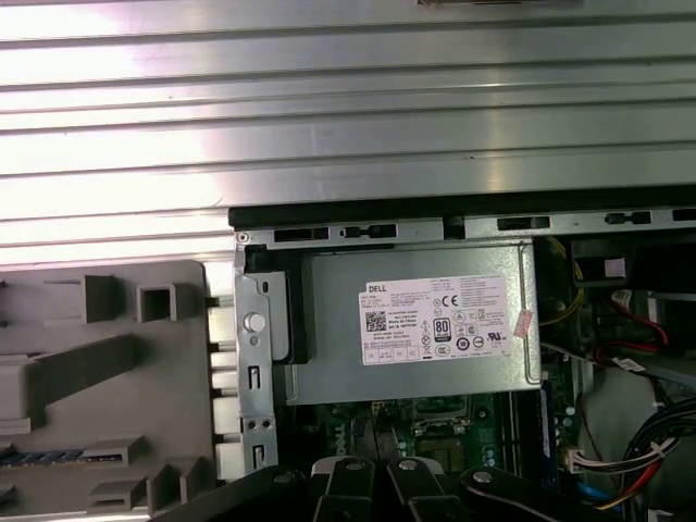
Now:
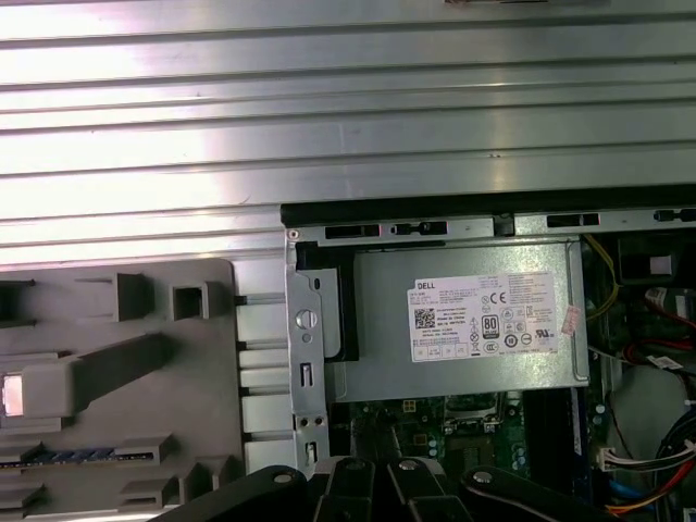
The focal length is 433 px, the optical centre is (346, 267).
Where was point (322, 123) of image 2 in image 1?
[294, 124]
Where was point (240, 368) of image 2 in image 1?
[212, 369]
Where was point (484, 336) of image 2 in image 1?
[436, 339]
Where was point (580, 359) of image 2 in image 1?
[532, 362]
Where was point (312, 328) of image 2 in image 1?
[260, 331]
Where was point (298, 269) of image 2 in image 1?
[246, 272]
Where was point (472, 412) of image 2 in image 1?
[441, 414]
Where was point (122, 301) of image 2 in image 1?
[90, 303]
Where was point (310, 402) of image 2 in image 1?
[258, 405]
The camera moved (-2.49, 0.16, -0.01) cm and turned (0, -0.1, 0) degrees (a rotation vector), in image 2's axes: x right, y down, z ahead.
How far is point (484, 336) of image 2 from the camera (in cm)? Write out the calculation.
Same point in image 1: (436, 339)
Lens distortion: small
Corrected for the turn = (436, 339) rotated by (0, 0.1, 0) degrees = (437, 339)
Shift in x = 437 - 484 = -47 px
Pixels from centre = 437 - 346 = 91 px
Depth = (focal length · move right - pixels from centre · move ahead) / shift = (433 · (-2.49) - 91 · (-0.01)) / (-47) = (-1078.17 - (-0.91)) / (-47) = -1077.26 / (-47) = 22.9 cm
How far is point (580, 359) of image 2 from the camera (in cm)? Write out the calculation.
Same point in image 1: (532, 362)
Lens distortion: small
Corrected for the turn = (532, 362) rotated by (0, 0.1, 0) degrees = (533, 362)
Shift in x = 533 - 580 = -47 px
Pixels from centre = 533 - 346 = 187 px
Depth = (focal length · move right - pixels from centre · move ahead) / shift = (433 · (-2.49) - 187 · (-0.01)) / (-47) = (-1078.17 - (-1.87)) / (-47) = -1076.3 / (-47) = 22.9 cm
